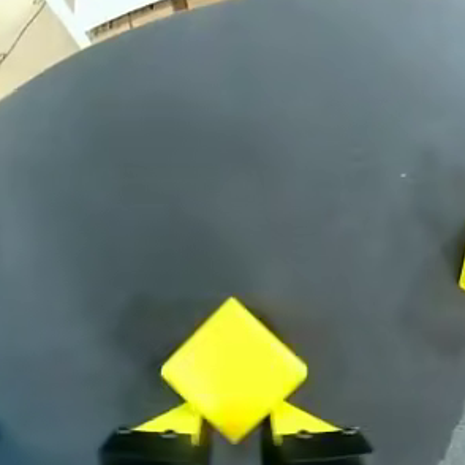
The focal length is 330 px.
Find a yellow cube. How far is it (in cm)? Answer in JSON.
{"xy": [231, 370], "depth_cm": 9.5}
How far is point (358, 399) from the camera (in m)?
0.111
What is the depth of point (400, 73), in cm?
12.6
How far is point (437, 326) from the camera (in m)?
0.112
